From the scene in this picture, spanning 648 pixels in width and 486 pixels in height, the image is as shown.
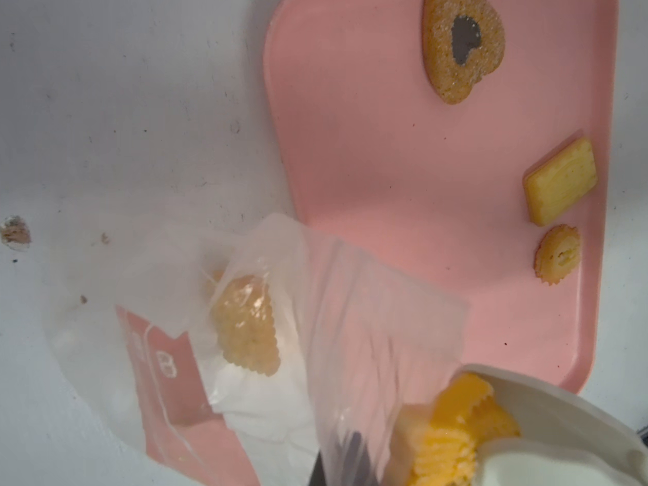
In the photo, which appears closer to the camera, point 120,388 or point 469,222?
point 120,388

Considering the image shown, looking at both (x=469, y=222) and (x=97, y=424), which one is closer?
(x=97, y=424)

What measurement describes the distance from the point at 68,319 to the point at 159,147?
8.4cm

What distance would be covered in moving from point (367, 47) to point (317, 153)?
5.5 centimetres

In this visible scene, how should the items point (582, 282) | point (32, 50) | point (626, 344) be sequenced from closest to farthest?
point (32, 50) → point (582, 282) → point (626, 344)

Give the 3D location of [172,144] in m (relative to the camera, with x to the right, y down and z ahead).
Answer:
(-0.068, -0.041, 0.154)

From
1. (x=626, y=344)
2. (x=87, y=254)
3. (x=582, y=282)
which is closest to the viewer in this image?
(x=87, y=254)

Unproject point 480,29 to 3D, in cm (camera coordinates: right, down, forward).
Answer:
(8.3, -10.6, 18.3)

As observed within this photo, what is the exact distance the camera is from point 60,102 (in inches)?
5.36

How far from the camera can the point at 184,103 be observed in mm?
152

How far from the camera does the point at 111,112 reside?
14.3 cm

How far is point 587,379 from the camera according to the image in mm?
296

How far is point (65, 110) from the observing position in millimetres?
137

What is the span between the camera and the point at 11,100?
0.13 m

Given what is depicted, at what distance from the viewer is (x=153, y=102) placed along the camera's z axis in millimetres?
148

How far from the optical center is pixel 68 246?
0.486ft

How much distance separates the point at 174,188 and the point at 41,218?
2.10 inches

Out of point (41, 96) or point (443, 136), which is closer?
point (41, 96)

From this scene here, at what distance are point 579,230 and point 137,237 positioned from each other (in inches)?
11.54

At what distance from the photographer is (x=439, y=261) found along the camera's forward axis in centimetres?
22.1

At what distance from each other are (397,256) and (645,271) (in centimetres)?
26.7

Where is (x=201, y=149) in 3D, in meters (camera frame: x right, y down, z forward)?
(-0.056, -0.040, 0.158)

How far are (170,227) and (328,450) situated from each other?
0.406 ft
